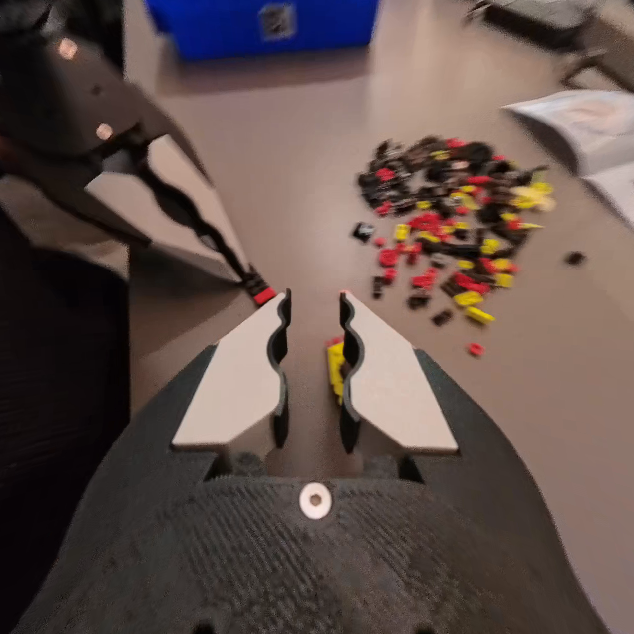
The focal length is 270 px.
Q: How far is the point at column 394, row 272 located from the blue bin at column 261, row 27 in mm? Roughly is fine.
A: 382 mm.
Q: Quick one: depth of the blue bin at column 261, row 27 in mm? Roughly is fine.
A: 340 mm.
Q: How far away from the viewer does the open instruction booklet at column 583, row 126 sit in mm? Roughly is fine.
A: 264 mm.
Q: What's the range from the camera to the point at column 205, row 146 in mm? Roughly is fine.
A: 286 mm.
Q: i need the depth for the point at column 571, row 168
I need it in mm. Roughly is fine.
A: 269 mm.
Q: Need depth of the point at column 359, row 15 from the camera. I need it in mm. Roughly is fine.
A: 343 mm.
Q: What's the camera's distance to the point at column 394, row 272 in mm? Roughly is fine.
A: 213 mm.
